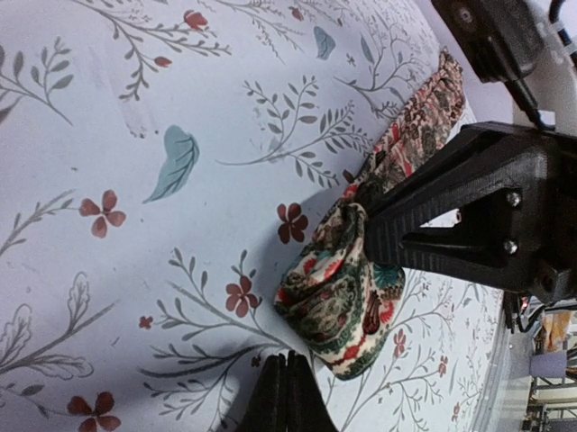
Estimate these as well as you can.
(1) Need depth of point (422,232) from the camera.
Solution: approximately 127 mm
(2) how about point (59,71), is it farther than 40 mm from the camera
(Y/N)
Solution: Y
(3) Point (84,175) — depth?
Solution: approximately 71 mm
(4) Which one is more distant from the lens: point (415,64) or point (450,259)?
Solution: point (415,64)
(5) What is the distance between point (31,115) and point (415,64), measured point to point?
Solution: approximately 341 mm
